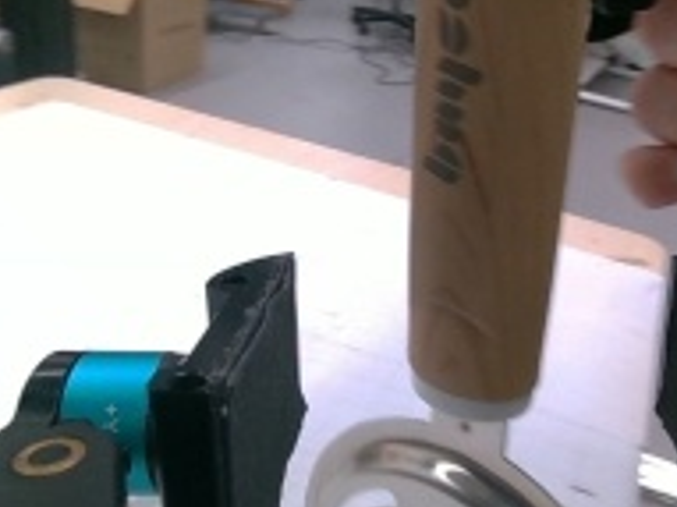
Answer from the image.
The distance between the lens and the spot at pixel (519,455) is 32.8 cm.
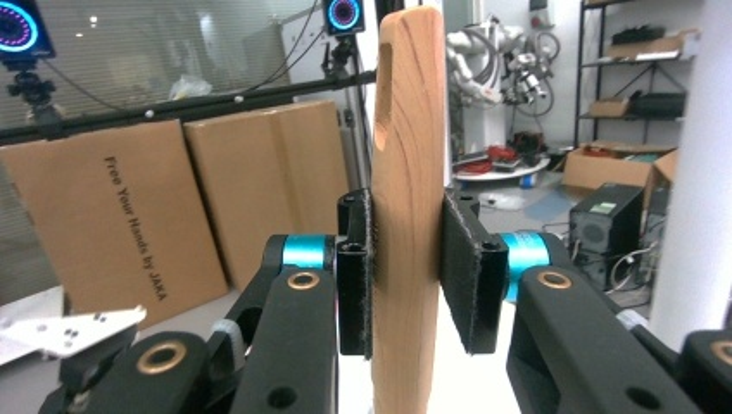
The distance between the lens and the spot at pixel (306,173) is 190.3 cm.
